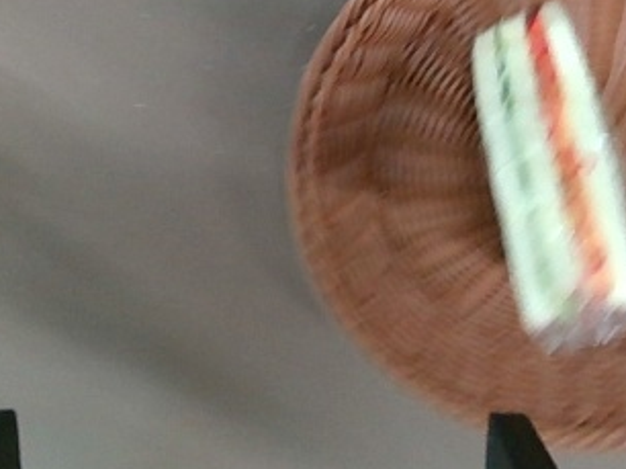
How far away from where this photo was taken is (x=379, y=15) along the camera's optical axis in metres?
0.36

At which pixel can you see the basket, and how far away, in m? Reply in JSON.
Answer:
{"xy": [375, 138], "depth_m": 0.426}

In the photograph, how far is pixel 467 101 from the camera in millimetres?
407

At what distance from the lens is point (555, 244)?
12.88 inches

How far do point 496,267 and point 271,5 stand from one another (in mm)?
191

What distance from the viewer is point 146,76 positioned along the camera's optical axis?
45.4 cm

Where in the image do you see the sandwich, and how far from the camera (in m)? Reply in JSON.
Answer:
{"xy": [559, 179], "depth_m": 0.336}

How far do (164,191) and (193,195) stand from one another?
1.8 centimetres

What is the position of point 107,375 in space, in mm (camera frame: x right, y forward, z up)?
(-139, 546, -94)

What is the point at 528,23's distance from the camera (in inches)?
14.65

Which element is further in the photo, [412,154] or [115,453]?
[115,453]

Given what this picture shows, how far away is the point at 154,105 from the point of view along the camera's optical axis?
46.0 centimetres

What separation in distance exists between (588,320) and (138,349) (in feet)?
1.02

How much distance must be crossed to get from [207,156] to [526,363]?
0.22 metres

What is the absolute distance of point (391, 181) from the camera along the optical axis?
43.7 centimetres

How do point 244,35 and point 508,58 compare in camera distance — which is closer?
point 508,58

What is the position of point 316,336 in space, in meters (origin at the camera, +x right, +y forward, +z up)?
(0.002, 0.503, -0.063)

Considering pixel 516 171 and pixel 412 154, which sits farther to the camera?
pixel 412 154

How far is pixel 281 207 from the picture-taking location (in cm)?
47.1
